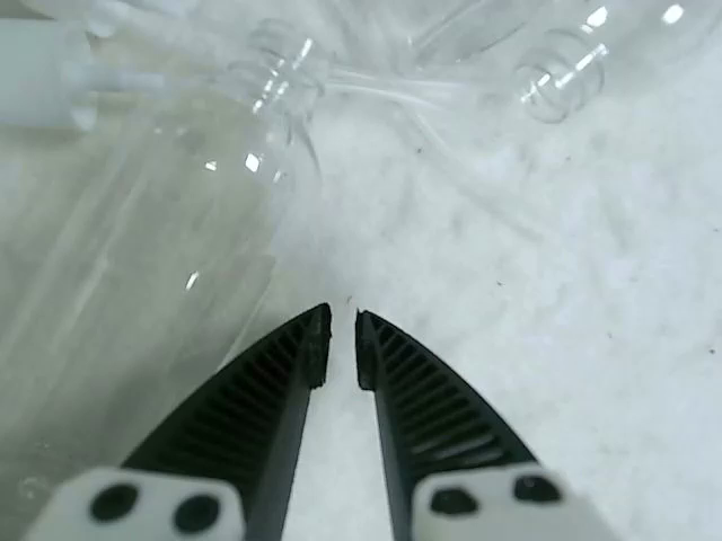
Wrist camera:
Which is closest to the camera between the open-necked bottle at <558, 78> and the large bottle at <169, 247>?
the large bottle
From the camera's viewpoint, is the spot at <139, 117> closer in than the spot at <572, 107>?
Yes.
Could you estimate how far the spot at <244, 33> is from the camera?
Roughly 13.3 centimeters.
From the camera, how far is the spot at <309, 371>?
Somewhere near 11.6 centimeters.
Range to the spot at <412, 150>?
Roughly 14.0 centimeters.
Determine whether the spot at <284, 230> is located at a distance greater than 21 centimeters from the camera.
No.
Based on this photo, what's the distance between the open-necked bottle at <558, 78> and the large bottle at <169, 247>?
That's roughly 11.8 centimeters.
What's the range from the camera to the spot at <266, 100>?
13.3 centimeters, roughly.
